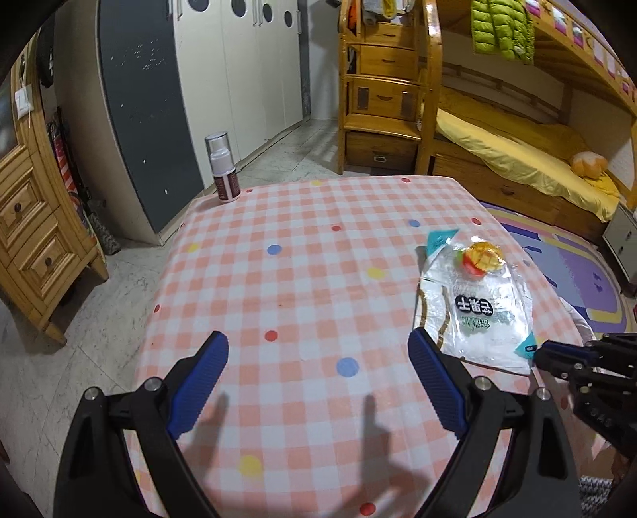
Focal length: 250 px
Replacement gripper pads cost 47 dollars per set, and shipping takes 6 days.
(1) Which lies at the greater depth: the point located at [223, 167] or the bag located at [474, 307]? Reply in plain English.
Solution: That would be the point located at [223, 167].
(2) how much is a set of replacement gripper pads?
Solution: 47 dollars
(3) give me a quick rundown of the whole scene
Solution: A table with a pink and white checked cloth sits in a bedroom, holding a bottle and a plastic bag with a small colorful item on it. Black gripper arms with blue pads reach in from the bottom. Behind the table are a wooden bunk bed with drawers, white closet doors and a wooden cabinet.
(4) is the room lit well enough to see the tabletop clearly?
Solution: Yes, the room is bright and the tabletop is clearly visible, with some soft shadows near the front.
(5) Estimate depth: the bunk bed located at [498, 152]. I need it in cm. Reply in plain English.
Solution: It's about 87.2 cm away.
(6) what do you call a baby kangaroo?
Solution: A joey
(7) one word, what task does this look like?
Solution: Bagging
